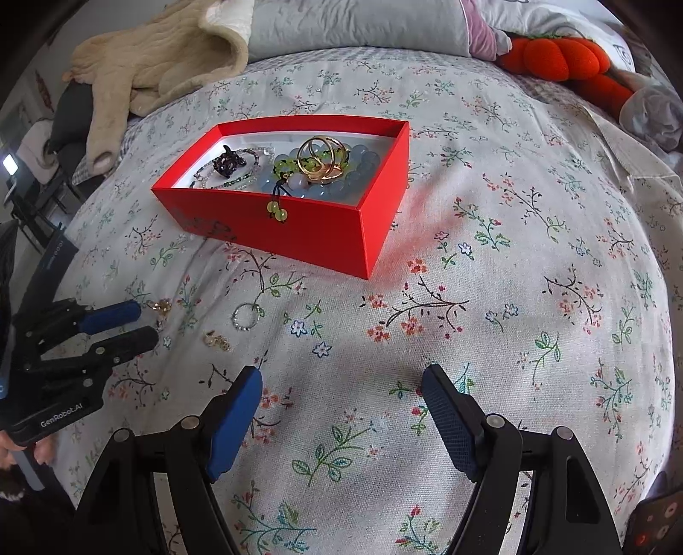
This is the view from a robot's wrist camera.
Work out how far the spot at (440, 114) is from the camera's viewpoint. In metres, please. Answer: The range from the camera to the spot at (440, 114) is 0.259m.
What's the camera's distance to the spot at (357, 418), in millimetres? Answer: From the lens, the spot at (357, 418) is about 117mm away.
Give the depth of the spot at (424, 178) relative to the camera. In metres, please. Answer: Along the camera's viewing axis, the spot at (424, 178) is 0.185m out.
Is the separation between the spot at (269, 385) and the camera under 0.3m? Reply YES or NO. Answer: YES
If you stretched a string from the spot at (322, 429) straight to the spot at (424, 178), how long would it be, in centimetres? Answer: From the spot at (322, 429) to the spot at (424, 178) it is 18.9cm.
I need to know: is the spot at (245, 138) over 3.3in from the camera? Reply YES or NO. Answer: YES
